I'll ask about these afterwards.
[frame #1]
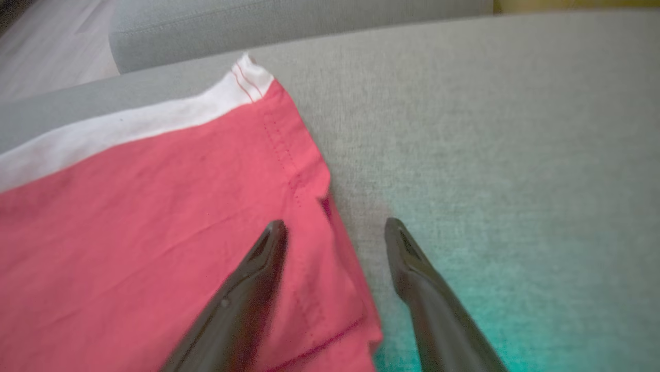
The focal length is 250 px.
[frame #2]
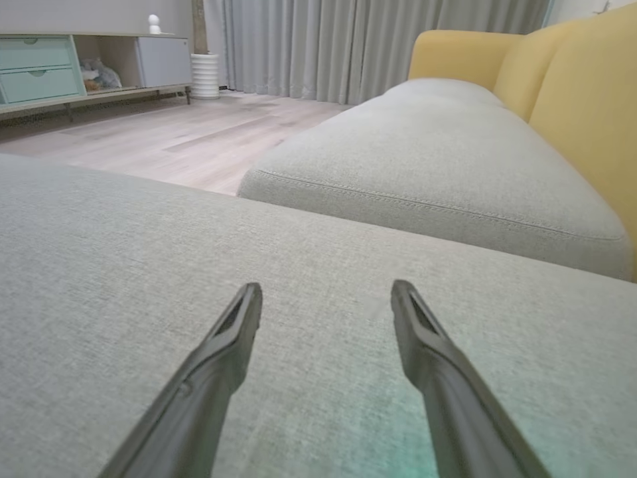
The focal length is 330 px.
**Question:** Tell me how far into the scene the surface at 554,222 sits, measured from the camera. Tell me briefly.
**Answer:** Estimated at 39cm.

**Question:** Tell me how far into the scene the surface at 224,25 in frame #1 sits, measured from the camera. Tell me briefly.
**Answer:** Somewhere near 33cm.

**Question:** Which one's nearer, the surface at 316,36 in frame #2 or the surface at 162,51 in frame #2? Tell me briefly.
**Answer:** The surface at 162,51 in frame #2 is in front.

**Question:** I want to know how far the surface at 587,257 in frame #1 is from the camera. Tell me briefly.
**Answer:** Roughly 8cm.

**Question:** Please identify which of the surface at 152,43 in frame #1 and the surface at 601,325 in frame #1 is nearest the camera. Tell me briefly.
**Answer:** That would be the surface at 601,325 in frame #1.

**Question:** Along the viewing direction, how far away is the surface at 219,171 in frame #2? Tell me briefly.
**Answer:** About 149cm.

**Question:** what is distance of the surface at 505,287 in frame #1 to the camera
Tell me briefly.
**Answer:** It's about 8cm away.

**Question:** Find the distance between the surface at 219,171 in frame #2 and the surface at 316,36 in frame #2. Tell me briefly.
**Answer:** Somewhere around 256cm.

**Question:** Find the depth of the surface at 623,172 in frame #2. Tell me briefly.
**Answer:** Maybe 52cm.

